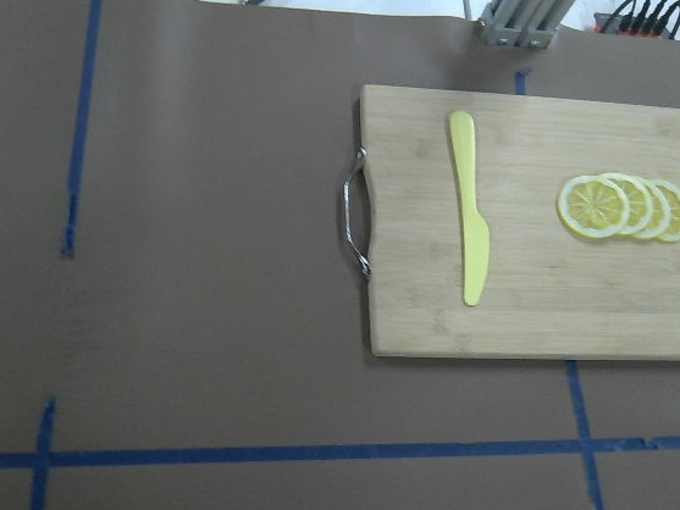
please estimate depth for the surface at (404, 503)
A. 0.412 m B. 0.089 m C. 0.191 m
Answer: A.
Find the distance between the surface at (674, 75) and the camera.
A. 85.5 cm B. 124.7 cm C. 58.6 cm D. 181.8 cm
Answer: C.
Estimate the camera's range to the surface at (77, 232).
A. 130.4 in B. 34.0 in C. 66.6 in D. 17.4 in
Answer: D.
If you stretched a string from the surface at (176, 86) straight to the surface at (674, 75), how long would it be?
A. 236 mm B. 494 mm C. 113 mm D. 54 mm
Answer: B.
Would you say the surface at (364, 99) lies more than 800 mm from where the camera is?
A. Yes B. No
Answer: B.
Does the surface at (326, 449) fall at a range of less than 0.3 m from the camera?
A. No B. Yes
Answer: A.
